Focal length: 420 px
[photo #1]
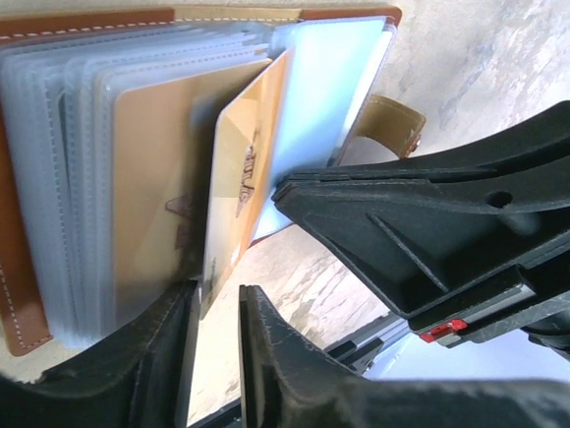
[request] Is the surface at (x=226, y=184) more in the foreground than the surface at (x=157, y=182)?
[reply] no
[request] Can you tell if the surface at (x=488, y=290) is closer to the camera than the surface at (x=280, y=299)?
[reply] yes
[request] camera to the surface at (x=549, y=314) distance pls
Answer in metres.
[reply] 0.175 m
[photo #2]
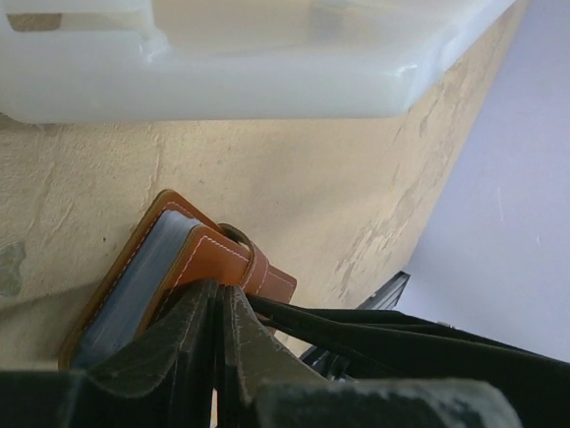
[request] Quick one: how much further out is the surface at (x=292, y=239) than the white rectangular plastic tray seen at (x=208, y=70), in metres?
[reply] 0.214 m
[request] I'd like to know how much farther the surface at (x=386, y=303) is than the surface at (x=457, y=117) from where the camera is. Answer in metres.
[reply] 0.198 m
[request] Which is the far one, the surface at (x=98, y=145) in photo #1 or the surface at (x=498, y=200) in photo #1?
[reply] the surface at (x=498, y=200) in photo #1
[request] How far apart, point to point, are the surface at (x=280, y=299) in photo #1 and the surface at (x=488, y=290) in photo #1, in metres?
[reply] 0.132 m
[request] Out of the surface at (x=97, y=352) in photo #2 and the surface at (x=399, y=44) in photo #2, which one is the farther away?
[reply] the surface at (x=97, y=352) in photo #2
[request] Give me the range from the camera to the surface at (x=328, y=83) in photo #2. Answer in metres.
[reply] 0.066 m
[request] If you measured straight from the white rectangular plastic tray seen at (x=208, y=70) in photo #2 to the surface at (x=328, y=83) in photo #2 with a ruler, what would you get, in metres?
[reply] 0.018 m
